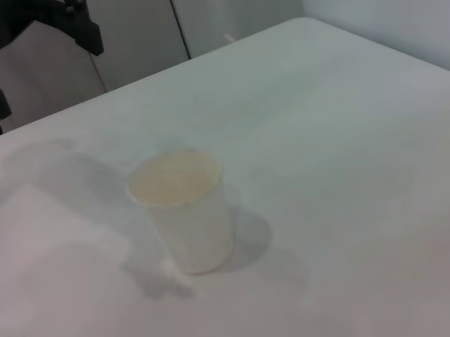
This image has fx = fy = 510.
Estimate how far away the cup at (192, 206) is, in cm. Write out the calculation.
True size: about 9.8 cm
Endpoints: (159, 155), (227, 258)
Size in the image = sqrt((227 - 159)^2 + (258 - 155)^2) = 123 px
Depth = focal length * true size / size in the image = 510 * 9.8 / 123 = 40.6 cm
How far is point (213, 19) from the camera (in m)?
1.286
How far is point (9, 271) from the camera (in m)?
0.449
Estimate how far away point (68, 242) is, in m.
0.465
